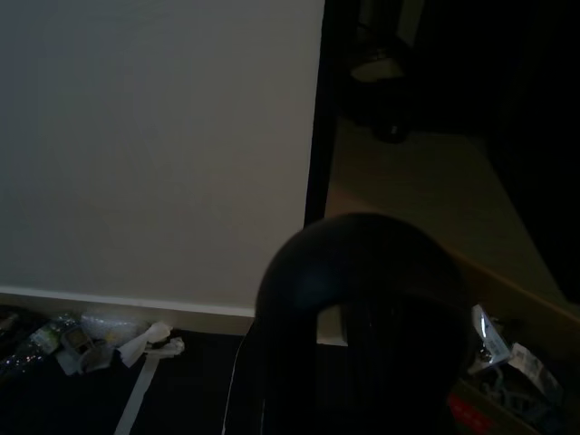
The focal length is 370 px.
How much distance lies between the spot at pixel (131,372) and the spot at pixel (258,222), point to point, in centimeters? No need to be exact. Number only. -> 40
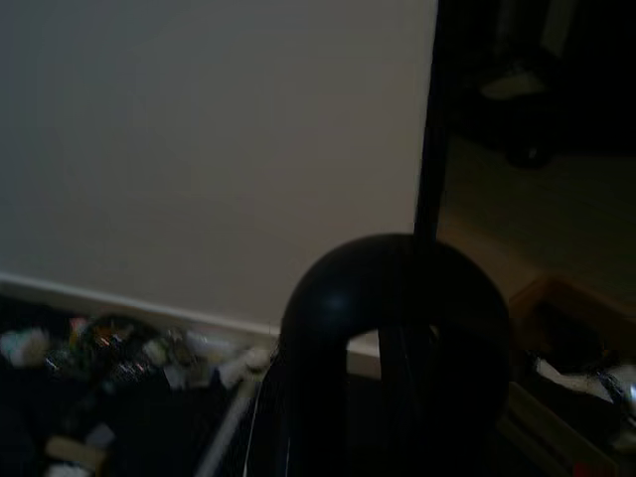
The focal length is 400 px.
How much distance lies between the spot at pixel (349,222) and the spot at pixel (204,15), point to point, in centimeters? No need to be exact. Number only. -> 31
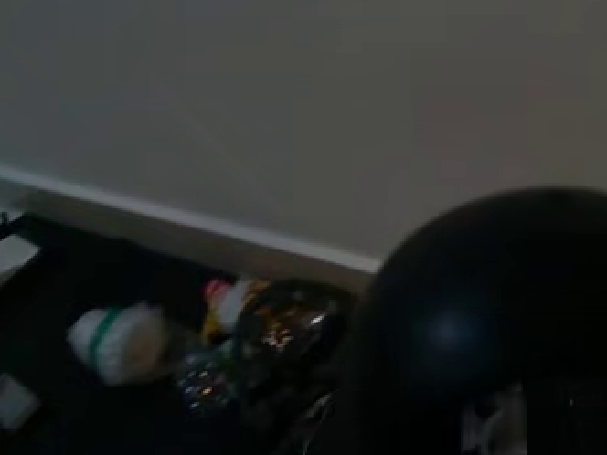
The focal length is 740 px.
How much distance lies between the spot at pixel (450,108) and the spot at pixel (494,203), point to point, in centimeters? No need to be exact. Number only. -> 45
